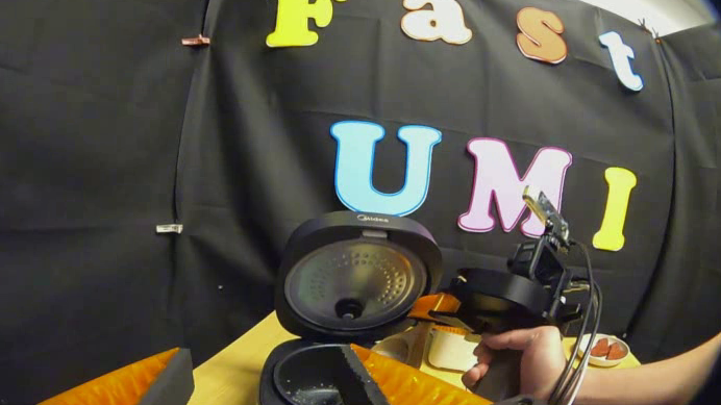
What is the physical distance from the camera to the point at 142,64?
2.485 ft

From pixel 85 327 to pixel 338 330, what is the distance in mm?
713

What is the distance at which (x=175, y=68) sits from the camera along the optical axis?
2.989 feet

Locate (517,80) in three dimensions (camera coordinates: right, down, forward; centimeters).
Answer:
(54.4, -43.3, 95.0)

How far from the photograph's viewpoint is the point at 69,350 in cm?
54.4

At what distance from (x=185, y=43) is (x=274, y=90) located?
0.392m

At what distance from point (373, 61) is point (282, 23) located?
36.8 centimetres

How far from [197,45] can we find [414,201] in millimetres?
979

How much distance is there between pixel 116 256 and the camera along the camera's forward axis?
740 mm

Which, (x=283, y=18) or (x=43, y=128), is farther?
(x=283, y=18)

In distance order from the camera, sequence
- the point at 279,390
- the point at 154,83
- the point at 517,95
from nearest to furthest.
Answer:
the point at 279,390, the point at 154,83, the point at 517,95

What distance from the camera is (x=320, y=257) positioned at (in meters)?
0.439

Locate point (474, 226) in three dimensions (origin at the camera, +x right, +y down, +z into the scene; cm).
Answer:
(35.9, 8.2, 99.7)

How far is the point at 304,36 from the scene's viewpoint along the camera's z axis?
1.006m

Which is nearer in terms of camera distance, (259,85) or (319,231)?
(319,231)

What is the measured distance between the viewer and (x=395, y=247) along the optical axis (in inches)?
17.13

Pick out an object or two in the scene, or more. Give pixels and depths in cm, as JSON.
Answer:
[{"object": "rice cooker", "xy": [319, 401], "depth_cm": 46.3}]

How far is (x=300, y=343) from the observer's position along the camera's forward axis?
48.6cm
